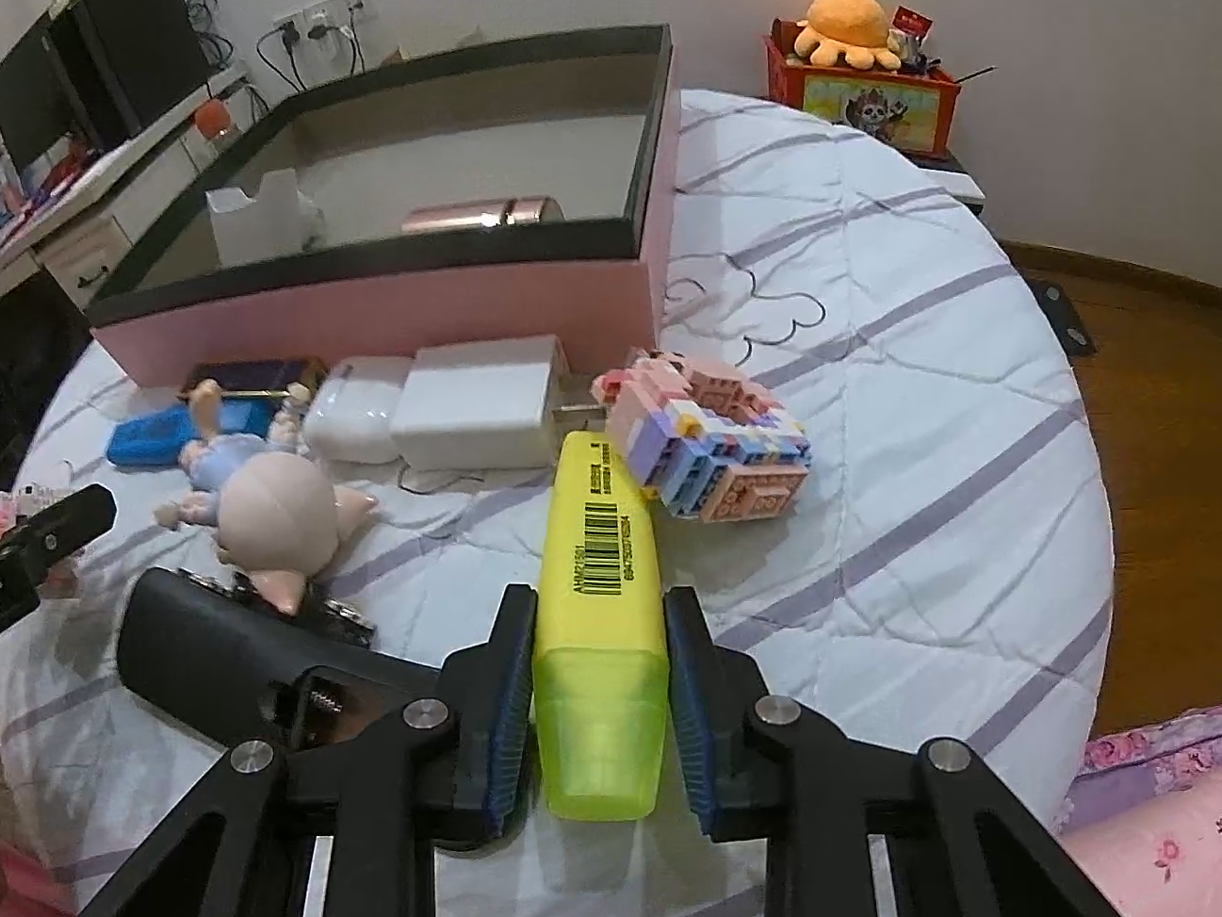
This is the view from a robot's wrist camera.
Q1. I'm wondering whether the yellow highlighter at (598, 636) is less wide than 1 cm. Yes or no?
A1. no

Q2. between the striped white cloth at (928, 589) and the yellow highlighter at (598, 636) which is further from camera
Tell me briefly.
A2. The striped white cloth.

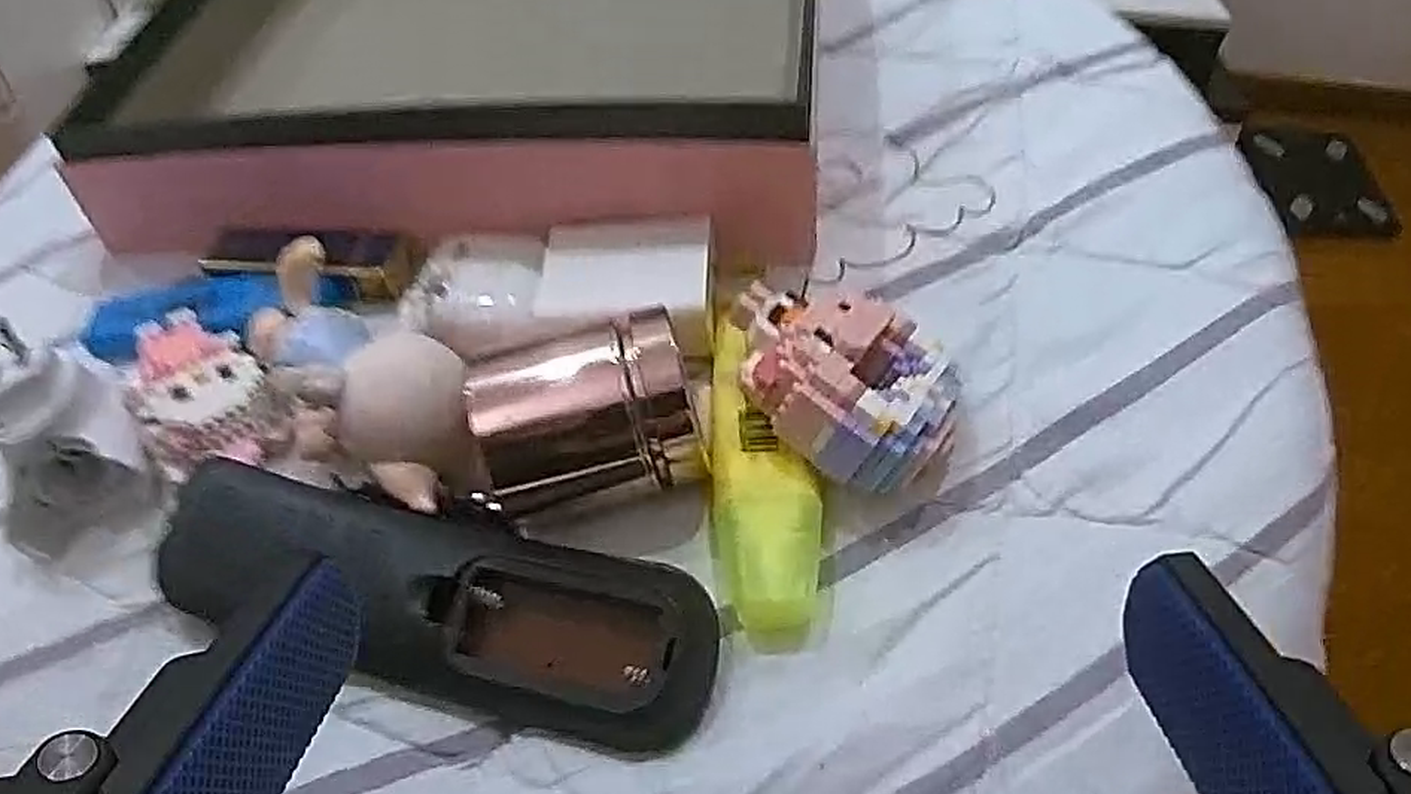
Q3. I'm wondering whether the rose-gold canister at (590, 413) is less wide than 2.2 cm. Yes or no?
A3. no

